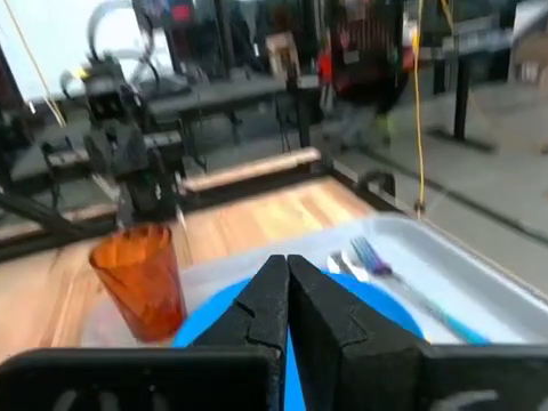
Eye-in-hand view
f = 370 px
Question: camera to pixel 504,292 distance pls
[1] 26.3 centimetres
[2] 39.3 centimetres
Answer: [2] 39.3 centimetres

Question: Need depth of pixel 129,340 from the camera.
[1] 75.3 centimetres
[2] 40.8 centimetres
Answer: [2] 40.8 centimetres

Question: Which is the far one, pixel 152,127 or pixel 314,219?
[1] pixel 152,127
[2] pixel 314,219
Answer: [2] pixel 314,219

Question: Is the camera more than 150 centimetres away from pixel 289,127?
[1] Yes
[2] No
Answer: [1] Yes

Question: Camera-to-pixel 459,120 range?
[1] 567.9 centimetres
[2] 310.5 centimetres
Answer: [2] 310.5 centimetres

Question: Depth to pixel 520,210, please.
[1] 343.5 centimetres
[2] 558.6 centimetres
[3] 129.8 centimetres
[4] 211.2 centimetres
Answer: [4] 211.2 centimetres

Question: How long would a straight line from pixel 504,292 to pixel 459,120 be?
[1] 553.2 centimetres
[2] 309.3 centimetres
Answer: [2] 309.3 centimetres

